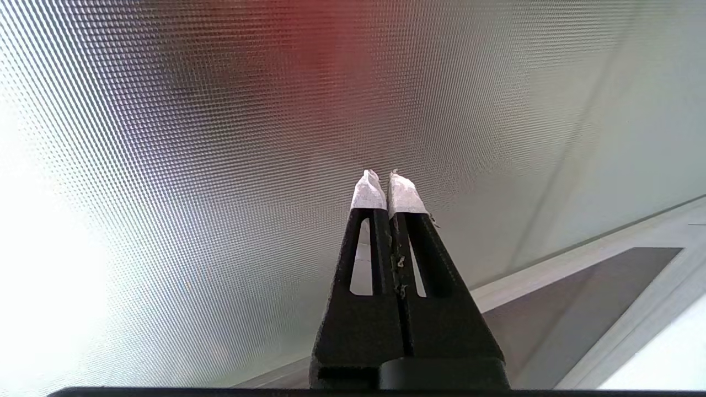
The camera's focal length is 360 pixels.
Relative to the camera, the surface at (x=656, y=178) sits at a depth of 33 cm.
